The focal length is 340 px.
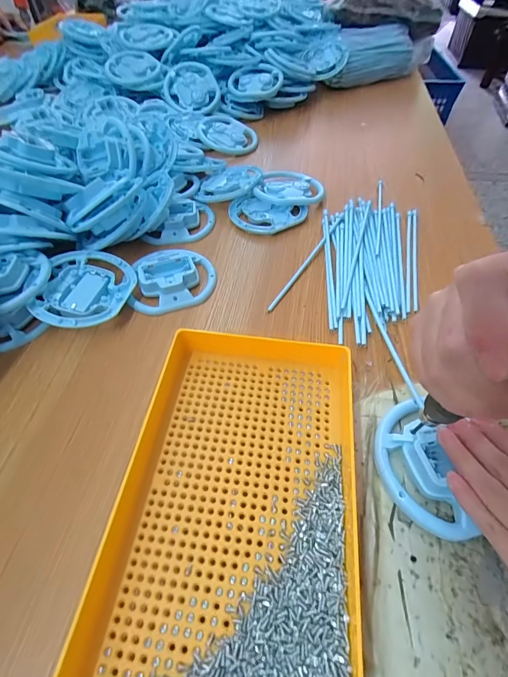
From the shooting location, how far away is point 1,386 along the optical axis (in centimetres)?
30.9

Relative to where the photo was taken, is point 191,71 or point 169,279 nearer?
point 169,279

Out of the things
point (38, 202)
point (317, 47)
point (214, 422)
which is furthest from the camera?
point (317, 47)

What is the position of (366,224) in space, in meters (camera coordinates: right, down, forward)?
(0.144, -0.146, 0.442)

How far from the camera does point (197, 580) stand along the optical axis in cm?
21.0

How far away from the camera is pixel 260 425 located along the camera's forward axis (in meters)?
0.27

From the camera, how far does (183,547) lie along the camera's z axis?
0.725ft

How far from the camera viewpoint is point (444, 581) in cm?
21.8

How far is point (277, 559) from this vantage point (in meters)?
0.22

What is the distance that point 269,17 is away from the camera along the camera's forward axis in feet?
2.51

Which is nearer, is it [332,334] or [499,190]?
[332,334]

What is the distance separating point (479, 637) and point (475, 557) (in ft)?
0.14

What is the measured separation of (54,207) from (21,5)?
1.00 metres

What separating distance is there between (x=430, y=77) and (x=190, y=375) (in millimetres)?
2189

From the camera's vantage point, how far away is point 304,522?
22.5 centimetres

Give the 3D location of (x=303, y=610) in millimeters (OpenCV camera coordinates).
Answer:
(28, 152, 193)

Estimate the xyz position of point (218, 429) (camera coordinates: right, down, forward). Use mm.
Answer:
(-28, 71, 270)

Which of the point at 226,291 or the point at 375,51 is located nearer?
the point at 226,291

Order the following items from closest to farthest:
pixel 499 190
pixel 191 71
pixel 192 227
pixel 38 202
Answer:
pixel 38 202
pixel 192 227
pixel 191 71
pixel 499 190

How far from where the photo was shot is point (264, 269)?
407 millimetres

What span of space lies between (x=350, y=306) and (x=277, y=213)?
188 millimetres

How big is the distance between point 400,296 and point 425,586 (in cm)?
25.6

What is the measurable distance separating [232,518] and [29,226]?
351 mm
